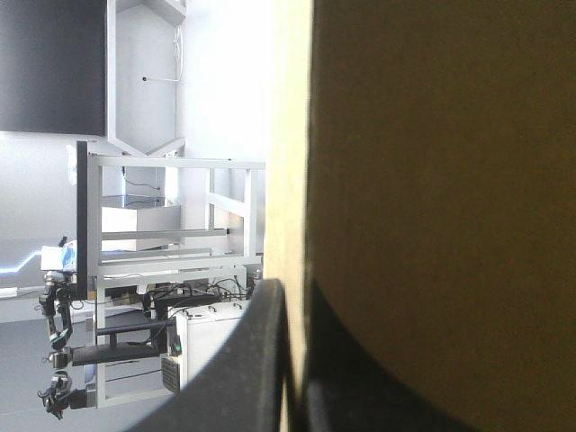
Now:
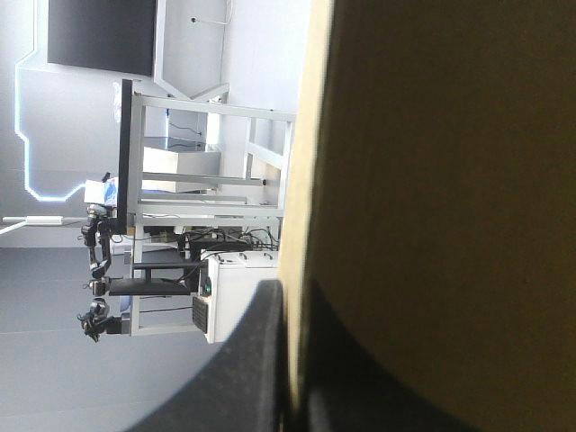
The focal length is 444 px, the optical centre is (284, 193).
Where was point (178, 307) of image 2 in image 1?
[147, 371]
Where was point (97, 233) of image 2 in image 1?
[56, 301]
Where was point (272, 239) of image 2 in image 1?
[240, 288]
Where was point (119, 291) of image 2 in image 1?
[82, 360]
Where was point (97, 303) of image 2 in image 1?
[59, 377]
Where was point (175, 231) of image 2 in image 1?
[139, 291]
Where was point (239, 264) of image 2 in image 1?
[209, 317]
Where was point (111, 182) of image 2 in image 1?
[69, 246]
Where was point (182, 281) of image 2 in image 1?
[149, 342]
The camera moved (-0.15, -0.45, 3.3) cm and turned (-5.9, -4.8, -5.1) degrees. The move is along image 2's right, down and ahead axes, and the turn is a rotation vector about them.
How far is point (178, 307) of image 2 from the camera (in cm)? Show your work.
Match in image 1: (147, 371)
Lens distortion: small
Without the rotation = (147, 371) rotated by (5.9, 4.8, 5.1) degrees = (178, 306)
Parallax in y = 306 - 307 = -1 px, too small to triangulate
Depth ≈ 315.5 cm
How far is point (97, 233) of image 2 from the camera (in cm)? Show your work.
Match in image 1: (56, 301)
Lens distortion: small
Without the rotation = (56, 301) rotated by (5.9, 4.8, 5.1) degrees = (98, 233)
Parallax in x = 98 - 97 = 1 px, too small to triangulate
Depth ≈ 268.6 cm
